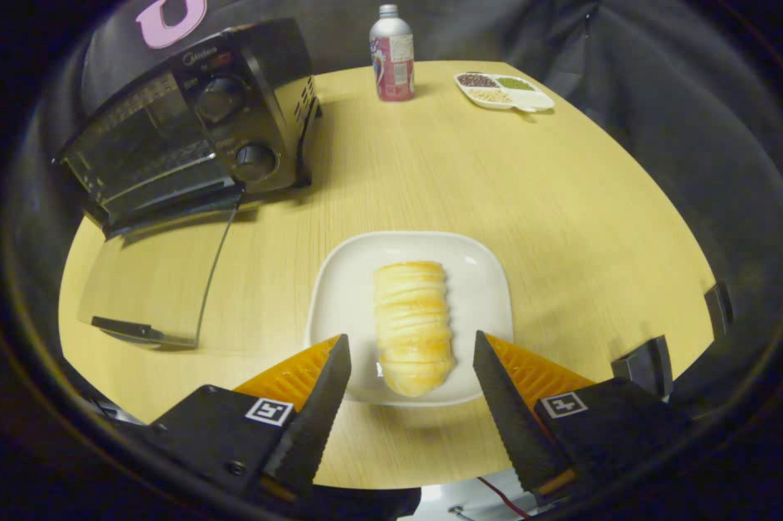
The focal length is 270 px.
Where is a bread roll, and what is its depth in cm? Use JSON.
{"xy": [414, 325], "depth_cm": 16.4}
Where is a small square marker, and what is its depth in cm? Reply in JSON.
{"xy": [269, 410], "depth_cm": 5.9}
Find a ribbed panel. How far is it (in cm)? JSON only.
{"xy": [291, 375], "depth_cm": 9.3}
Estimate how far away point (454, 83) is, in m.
0.447
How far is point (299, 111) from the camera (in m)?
0.256
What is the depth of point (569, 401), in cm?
6.1
